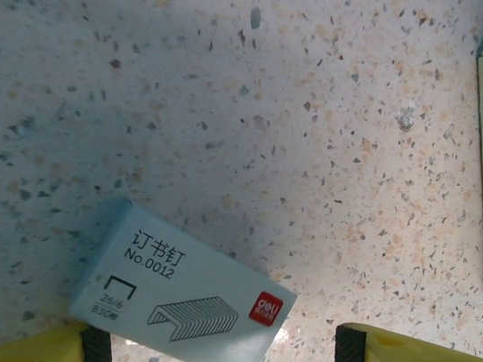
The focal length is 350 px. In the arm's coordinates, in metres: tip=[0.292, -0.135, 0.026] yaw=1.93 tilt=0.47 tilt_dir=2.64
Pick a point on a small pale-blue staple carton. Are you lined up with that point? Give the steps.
Small pale-blue staple carton: at (183, 292)
Going straight down, the gripper lands at: (218, 337)
Error right in the image ≈ -0.010 m
Error up in the image ≈ 0.014 m
Image right, in the arm's axes = (cos(yaw), sin(yaw)) = (cos(1.93), sin(1.93)) = (-0.352, 0.936)
Image up, in the arm's axes = (-sin(yaw), cos(yaw)) = (-0.936, -0.352)
Move = error right · image right + error up · image up = -0.010 · (-0.352, 0.936) + 0.014 · (-0.936, -0.352) = (-0.010, -0.014) m
Target = tip + move = (0.292, -0.135) + (-0.010, -0.014) = (0.282, -0.149) m
Length of the move = √((-0.010)² + (-0.014)²) = 0.017 m
Lined up (within 0.02 m)? 0.017 < 0.02, so yes
